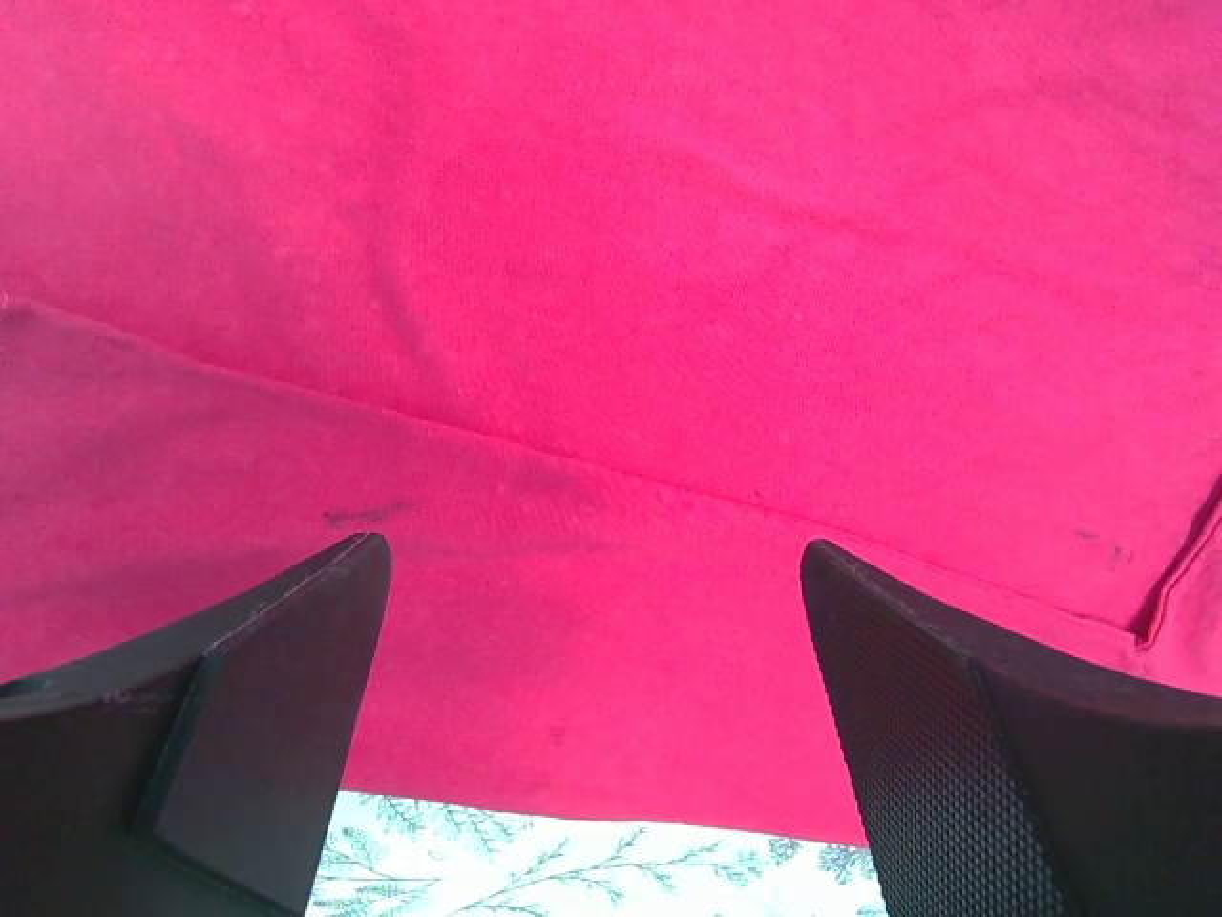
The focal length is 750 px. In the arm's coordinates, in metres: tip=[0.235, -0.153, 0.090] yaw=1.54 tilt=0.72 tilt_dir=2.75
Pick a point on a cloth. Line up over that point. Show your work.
Cloth: at (600, 300)
Going straight down, the gripper lands at: (519, 478)
Gap right in the image ≈ 0.023 m
Gap up in the image ≈ 0.051 m
Image right, in the arm's axes = (cos(yaw), sin(yaw)) = (cos(1.54), sin(1.54)) = (0.031, 1.000)
Image up, in the arm's axes = (-sin(yaw), cos(yaw)) = (-1.000, 0.031)
Move = gap right × image right + gap up × image up = 0.023 × (0.031, 1.000) + 0.051 × (-1.000, 0.031) = (-0.050, 0.025) m
Goal = tip + move = (0.235, -0.153) + (-0.050, 0.025) = (0.185, -0.128) m
Distance to move = √((-0.050)² + 0.025²) = 0.056 m
Already lined up (within 0.02 m)? 0.056 ≥ 0.02, so no
